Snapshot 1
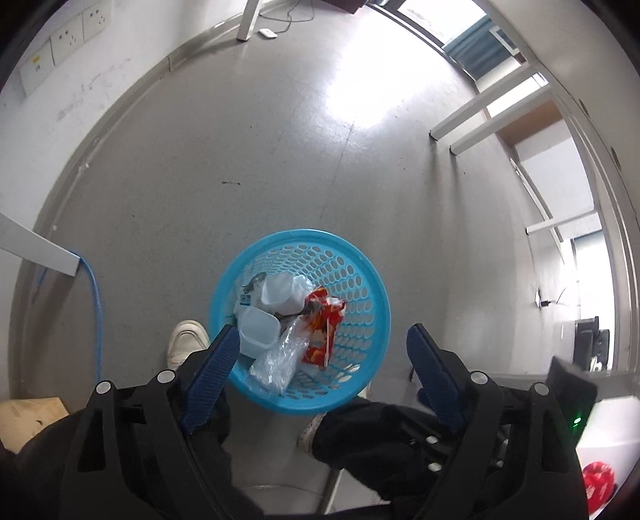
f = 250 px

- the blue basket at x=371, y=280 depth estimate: 0.397m
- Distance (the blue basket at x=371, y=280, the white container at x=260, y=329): 0.204m
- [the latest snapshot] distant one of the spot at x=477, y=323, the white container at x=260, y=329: the spot at x=477, y=323
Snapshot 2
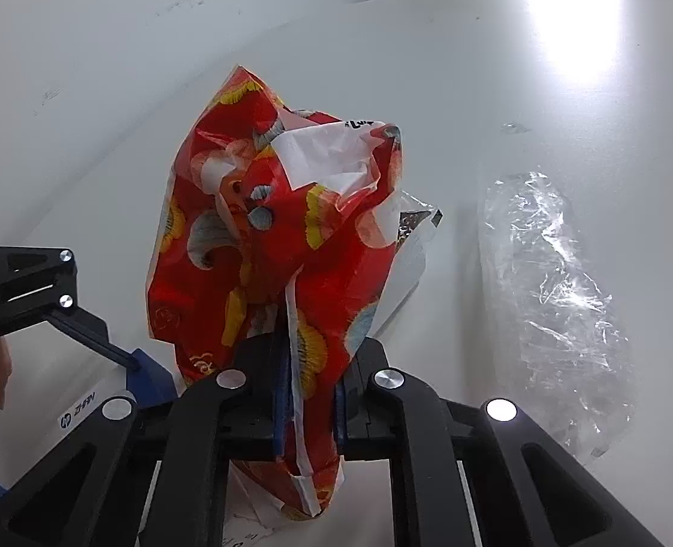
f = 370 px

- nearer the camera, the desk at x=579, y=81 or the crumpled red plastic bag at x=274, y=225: the crumpled red plastic bag
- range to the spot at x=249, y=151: 0.099m
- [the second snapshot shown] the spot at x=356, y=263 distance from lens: 0.087m
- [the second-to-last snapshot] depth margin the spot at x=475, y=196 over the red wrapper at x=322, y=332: 0.680m
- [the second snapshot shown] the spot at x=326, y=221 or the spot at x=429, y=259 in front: the spot at x=326, y=221
